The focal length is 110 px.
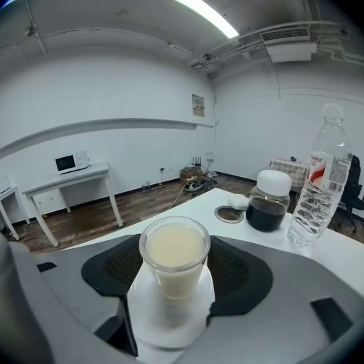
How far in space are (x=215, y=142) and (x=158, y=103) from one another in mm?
1993

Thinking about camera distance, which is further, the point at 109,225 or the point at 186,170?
the point at 186,170

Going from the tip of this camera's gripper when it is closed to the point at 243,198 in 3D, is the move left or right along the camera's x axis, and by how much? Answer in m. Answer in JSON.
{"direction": "right", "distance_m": 0.171}

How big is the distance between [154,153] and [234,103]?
94.84 inches

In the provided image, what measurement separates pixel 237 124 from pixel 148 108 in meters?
2.166

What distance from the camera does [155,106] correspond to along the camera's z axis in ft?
5.972

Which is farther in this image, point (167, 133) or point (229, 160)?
point (229, 160)

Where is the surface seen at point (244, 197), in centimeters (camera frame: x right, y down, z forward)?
(15.9, 4.0, 25.6)

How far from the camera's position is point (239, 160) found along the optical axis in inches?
104.87

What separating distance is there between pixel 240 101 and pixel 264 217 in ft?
10.449

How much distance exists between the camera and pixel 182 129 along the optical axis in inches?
94.62

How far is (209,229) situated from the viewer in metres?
0.194

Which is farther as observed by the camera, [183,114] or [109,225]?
[183,114]

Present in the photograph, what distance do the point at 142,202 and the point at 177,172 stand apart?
123.9 cm

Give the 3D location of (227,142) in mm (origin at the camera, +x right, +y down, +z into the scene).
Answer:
(1266, -1116, 2825)

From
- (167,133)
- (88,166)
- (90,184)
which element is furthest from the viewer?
(167,133)

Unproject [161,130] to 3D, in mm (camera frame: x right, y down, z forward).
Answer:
(-414, -1090, 2122)

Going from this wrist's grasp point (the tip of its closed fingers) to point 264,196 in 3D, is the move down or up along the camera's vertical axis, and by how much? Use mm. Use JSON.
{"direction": "up", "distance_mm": 31}

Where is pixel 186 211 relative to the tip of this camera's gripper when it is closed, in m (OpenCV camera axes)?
(0.026, 0.015, 0.147)

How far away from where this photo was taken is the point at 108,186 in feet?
3.275

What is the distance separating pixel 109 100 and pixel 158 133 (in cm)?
112.8

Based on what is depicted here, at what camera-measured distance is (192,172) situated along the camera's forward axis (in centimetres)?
263.8

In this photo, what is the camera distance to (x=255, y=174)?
95.20 inches

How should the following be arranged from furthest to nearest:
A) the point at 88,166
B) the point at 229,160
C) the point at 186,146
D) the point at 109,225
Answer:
1. the point at 229,160
2. the point at 186,146
3. the point at 88,166
4. the point at 109,225

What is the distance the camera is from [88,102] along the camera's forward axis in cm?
111.8

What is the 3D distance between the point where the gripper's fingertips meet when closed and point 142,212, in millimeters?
1580

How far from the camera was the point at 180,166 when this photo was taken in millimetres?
2675
